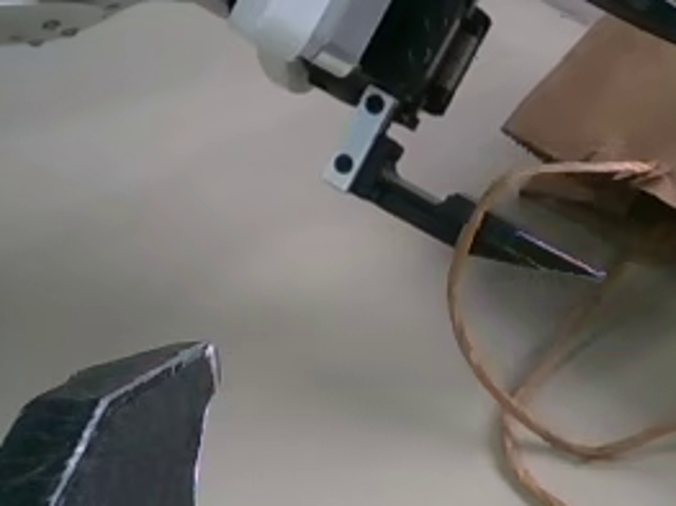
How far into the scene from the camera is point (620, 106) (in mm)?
354

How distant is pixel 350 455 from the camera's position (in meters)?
0.300

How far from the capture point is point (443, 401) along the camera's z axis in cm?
31.0

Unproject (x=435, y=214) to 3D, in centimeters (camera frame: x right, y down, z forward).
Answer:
(3.2, -1.2, 32.1)

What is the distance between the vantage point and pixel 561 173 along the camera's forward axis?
1.093ft

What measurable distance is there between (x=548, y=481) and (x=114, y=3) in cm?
20.6

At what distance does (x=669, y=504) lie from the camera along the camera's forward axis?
26.9 centimetres

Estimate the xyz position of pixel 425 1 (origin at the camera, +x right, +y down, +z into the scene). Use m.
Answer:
(0.026, -0.074, 0.298)

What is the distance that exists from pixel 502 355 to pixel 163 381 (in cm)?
24.0

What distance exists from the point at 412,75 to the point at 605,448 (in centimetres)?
12.3

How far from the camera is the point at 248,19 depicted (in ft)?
0.980

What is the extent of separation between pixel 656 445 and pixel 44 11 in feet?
0.762

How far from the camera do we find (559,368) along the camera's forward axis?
12.26 inches

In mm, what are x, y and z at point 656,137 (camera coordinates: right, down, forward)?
(111, -40, 343)

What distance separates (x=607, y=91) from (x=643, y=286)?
2.95 inches

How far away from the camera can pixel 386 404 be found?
0.312 m

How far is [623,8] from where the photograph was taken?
309 mm
